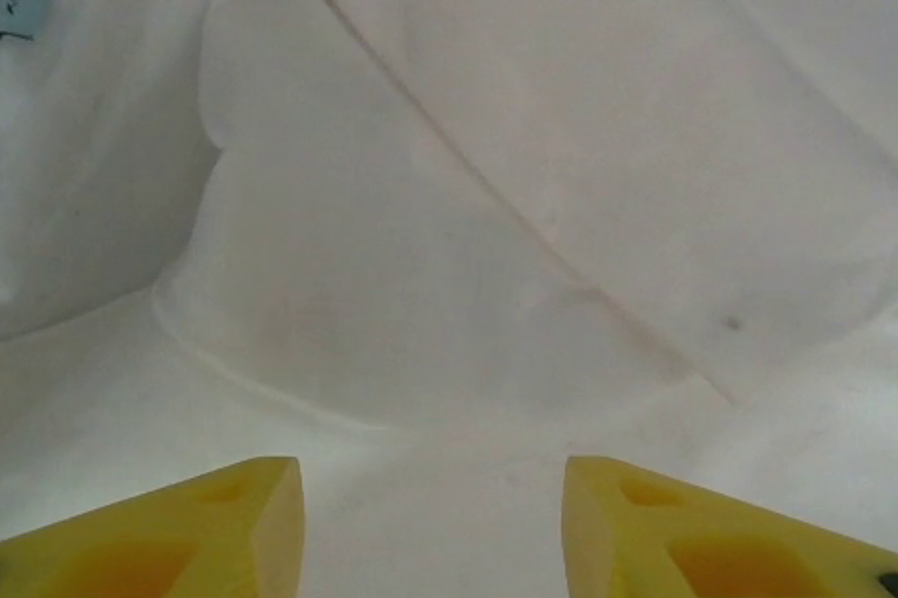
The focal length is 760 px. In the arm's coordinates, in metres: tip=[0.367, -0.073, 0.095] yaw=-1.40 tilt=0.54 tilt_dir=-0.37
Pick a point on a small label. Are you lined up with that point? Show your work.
Small label: pixel (22, 4)
Going straight down, the gripper lands at: (329, 376)
Error right in the picture: about -0.061 m
Error up in the picture: about 0.077 m
Picture right, in the arm's axes = (cos(yaw), sin(yaw)) = (cos(-1.40), sin(-1.40)) = (0.170, -0.985)
Picture up, in the arm's axes = (-sin(yaw), cos(yaw)) = (0.985, 0.170)
Move = error right * picture right + error up * picture up = -0.061 * (0.170, -0.985) + 0.077 * (0.985, 0.170) = (0.065, 0.073) m
Target = tip + move = (0.367, -0.073) + (0.065, 0.073) = (0.432, 0.000) m
Length of the move = sqrt(0.065^2 + 0.073^2) = 0.098 m
Lined up (within 0.02 m)? 0.098 >= 0.02, so no
